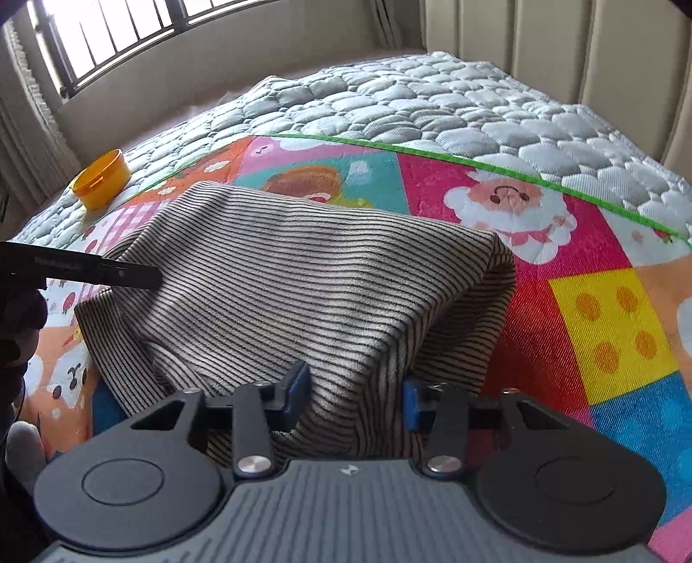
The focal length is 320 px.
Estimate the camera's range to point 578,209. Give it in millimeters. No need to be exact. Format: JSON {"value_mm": 238}
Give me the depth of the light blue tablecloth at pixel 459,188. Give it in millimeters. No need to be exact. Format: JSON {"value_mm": null}
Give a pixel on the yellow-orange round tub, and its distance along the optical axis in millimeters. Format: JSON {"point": [100, 179], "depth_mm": 401}
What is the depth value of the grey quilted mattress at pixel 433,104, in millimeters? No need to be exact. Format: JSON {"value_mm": 413}
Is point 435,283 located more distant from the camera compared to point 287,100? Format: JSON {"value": false}
